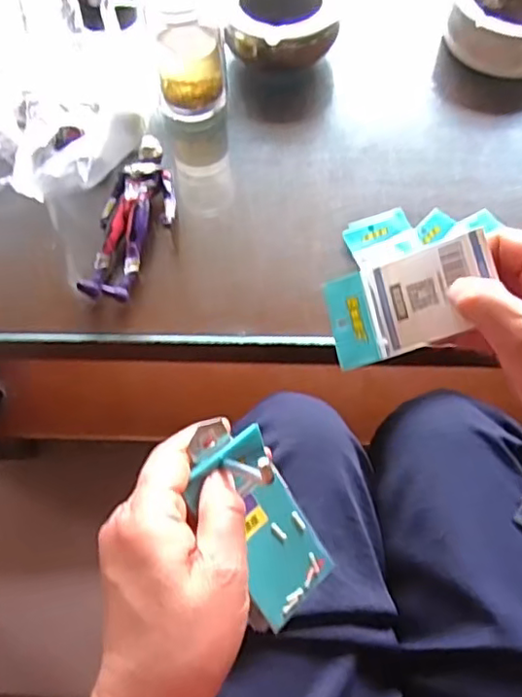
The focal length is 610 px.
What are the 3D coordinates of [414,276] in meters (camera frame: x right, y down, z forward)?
(0.087, -0.041, 0.352)

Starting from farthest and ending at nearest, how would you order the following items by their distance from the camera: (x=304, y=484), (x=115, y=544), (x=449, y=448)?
(x=449, y=448), (x=304, y=484), (x=115, y=544)

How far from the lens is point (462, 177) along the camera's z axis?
624 millimetres

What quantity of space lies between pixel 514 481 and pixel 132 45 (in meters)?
0.572

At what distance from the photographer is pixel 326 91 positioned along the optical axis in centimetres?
72.4

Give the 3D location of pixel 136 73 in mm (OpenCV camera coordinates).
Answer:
(-134, -296, 672)

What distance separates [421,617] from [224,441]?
25.7 cm

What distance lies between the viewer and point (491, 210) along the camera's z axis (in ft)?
1.955

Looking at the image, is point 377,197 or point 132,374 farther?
point 132,374

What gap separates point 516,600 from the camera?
0.430m

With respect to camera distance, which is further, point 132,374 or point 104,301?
point 132,374

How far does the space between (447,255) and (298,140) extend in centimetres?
35.0

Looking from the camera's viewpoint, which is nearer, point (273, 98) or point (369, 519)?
point (369, 519)

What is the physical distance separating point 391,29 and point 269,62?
0.164 metres

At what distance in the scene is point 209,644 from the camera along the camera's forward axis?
0.257 metres

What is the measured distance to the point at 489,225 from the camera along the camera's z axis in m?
0.583

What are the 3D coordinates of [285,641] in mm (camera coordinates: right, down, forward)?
(17, 203, 421)

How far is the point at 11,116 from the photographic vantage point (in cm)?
61.5

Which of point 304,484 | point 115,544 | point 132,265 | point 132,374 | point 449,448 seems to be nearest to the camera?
point 115,544

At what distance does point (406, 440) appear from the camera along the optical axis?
0.523 meters

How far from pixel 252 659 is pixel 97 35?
631 millimetres

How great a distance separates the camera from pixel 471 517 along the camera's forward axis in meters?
0.476

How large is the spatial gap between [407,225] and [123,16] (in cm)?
34.1
